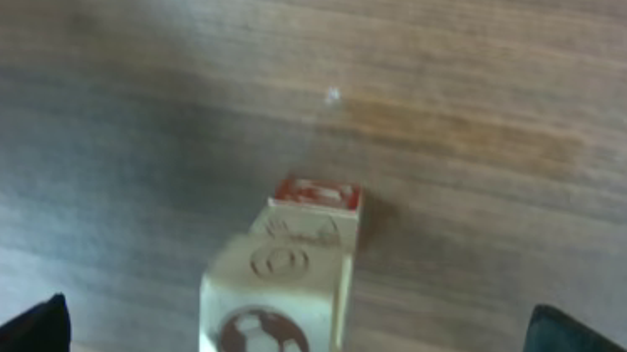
How close are the fingertips to the pale wooden cube @ (274, 284), distance-wise? Report lengths in centimetres.
Answer:
2.8 cm
